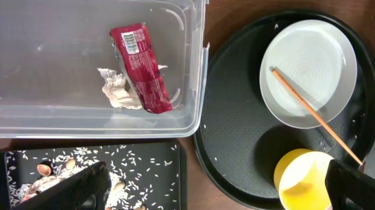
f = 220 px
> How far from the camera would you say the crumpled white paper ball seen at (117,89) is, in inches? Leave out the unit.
12.4
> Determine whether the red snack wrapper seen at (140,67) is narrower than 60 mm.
Yes.
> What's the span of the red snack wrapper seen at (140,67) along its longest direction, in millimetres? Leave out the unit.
134
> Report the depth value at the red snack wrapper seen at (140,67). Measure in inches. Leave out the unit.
12.3
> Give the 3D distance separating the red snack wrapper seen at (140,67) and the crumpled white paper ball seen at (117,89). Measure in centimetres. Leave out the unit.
4.7
